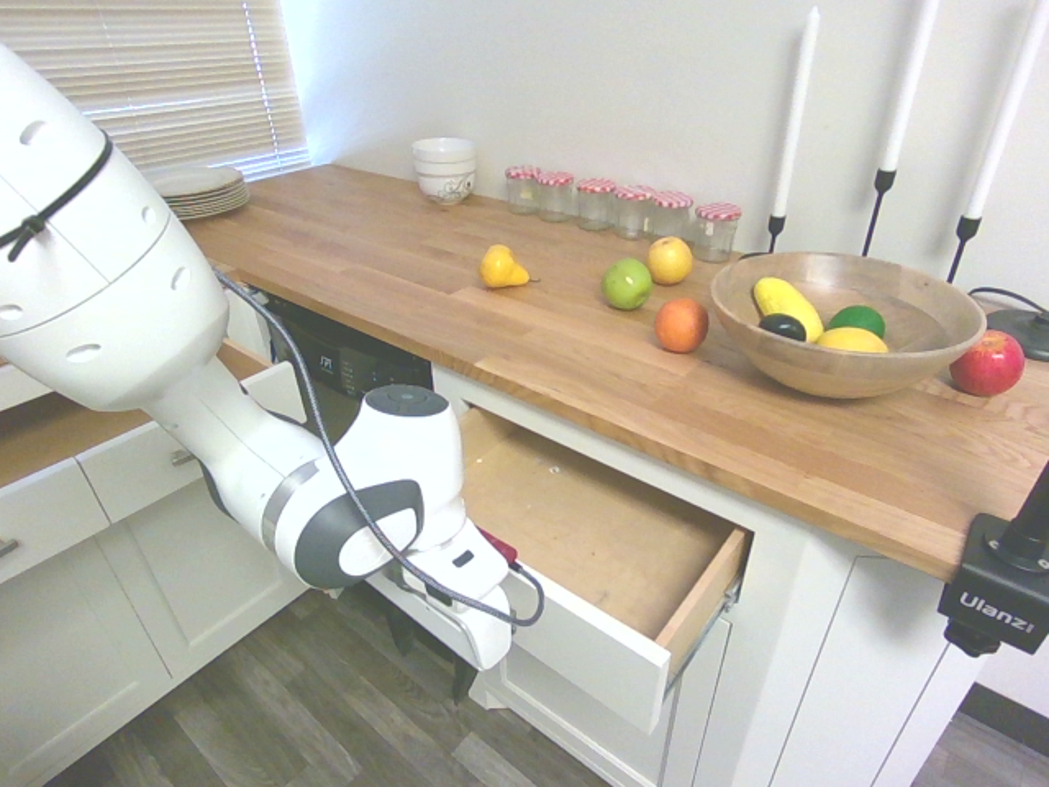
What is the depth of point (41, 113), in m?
0.268
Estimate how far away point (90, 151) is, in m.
0.285
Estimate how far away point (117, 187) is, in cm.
29.4
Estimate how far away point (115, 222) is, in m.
0.290
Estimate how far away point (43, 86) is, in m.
0.276
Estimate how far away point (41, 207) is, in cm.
26.6
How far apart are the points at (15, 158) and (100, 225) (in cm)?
3.8
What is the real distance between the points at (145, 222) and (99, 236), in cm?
2.6
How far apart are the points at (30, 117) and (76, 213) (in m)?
0.040
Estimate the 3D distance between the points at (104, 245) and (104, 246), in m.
0.001
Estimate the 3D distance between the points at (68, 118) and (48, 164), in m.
0.029
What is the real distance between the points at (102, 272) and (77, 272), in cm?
0.9
